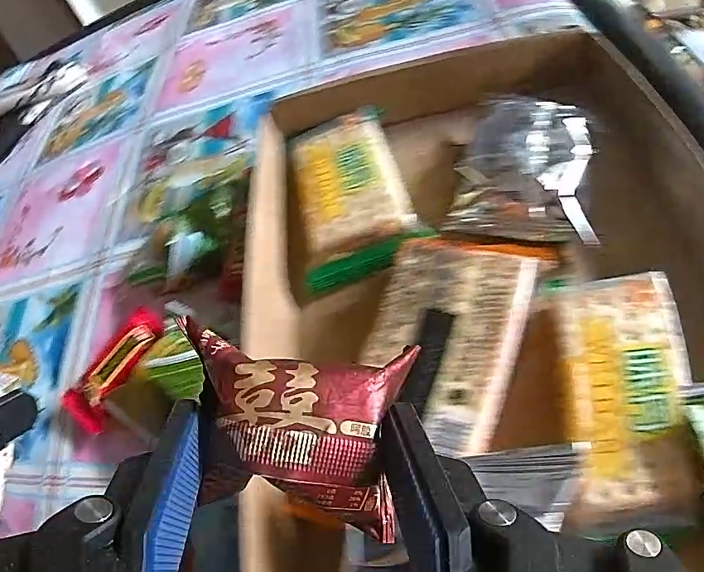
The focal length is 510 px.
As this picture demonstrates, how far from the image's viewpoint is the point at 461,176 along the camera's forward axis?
0.256 m

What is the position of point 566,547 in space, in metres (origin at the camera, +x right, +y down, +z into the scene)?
(0.037, 0.043, 0.072)

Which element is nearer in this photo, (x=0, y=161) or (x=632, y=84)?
(x=632, y=84)

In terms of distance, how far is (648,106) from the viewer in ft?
0.700

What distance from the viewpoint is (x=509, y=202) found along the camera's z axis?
8.63 inches

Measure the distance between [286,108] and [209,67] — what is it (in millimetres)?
184

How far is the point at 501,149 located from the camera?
0.229m

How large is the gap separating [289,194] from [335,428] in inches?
7.57

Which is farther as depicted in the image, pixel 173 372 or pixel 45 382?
pixel 45 382

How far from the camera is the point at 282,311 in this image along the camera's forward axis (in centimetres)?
23.0

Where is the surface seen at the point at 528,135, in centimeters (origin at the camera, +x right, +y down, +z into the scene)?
(8.7, -7.2, 22.9)

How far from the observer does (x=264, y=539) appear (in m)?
0.161

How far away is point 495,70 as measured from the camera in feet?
0.881

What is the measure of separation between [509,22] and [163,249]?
0.290 m

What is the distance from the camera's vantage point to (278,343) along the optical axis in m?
0.219

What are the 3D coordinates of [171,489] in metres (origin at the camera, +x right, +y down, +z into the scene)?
(-0.031, 0.037, 0.081)

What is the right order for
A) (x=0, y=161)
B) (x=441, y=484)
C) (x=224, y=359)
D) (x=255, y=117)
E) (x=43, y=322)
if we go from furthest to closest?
1. (x=0, y=161)
2. (x=255, y=117)
3. (x=43, y=322)
4. (x=224, y=359)
5. (x=441, y=484)

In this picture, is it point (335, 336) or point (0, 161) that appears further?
point (0, 161)

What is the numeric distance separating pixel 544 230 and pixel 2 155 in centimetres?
54.6

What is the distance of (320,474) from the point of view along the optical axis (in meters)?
0.104

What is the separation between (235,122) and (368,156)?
0.468ft

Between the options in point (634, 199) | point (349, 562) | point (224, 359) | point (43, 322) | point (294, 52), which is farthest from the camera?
point (294, 52)

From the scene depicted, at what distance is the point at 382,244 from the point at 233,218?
83mm
